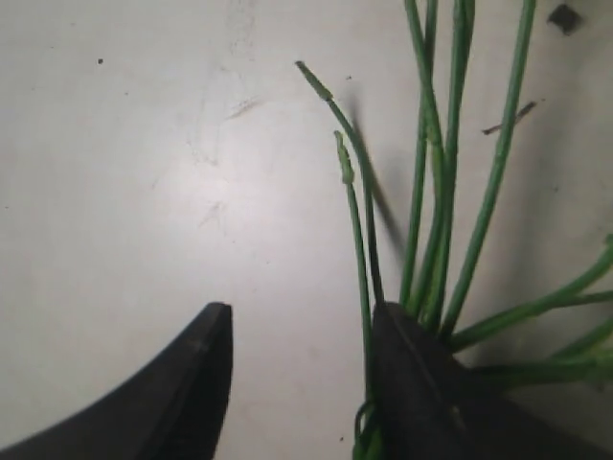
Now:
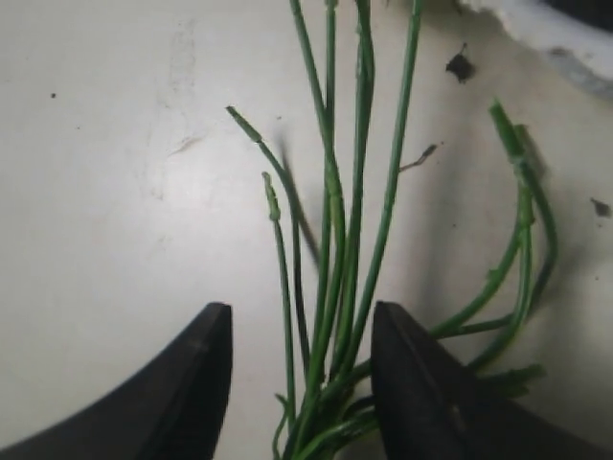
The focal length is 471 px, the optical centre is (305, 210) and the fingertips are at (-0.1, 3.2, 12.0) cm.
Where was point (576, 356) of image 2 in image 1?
out of view
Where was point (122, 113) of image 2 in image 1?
[173, 78]
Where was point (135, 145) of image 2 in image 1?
[187, 111]
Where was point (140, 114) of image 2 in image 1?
[193, 78]
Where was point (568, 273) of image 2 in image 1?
out of view
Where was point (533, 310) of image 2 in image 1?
out of view
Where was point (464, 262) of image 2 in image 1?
[566, 228]
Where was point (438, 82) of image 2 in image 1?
[538, 35]
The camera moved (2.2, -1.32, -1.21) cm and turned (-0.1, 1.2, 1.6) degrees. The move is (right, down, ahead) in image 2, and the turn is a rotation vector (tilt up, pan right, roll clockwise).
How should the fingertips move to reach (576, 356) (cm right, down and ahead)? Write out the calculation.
In image 1: out of view, so can't triangulate
Depth ≈ 13.3 cm
Right of the camera = (x - centre x) · depth / focal length = (576 - 305) · 13.3 / 471 = 7.7 cm
Down from the camera = (y - centre y) · depth / focal length = (356 - 210) · 13.3 / 471 = 4.1 cm
Offset = (right, down, depth) - fingertips = (7.7, 4.1, 13.3) - (-0.1, 3.2, 12.0) = (7.8, 0.9, 1.3) cm
Would closing now pinch that exact spot? no
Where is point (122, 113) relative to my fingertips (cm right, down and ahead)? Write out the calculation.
In image 1: (173, 78)
Lens distortion: small
Corrected for the turn = (173, 78) rotated by (0.1, -1.2, -1.6) degrees = (159, 80)
Parallax in x = 159 - 122 = 37 px
Pixels from centre = 159 - 305 = -146 px
Depth = (focal length · move right - pixels from centre · move ahead) / parallax = (471 · 2.2 - (-146) · (-1.21)) / 37 = (1036.2 - 176.66) / 37 = 859.54 / 37 = 23.2 cm
Right of the camera = (x - centre x) · depth / focal length = (122 - 305) · 23.2 / 471 = -9.0 cm
Down from the camera = (y - centre y) · depth / focal length = (113 - 210) · 23.2 / 471 = -4.8 cm
Offset = (right, down, depth) - fingertips = (-9.0, -4.8, 23.2) - (-0.1, 3.2, 12.0) = (-8.9, -8.0, 11.2) cm
Would closing now pinch that exact spot? no
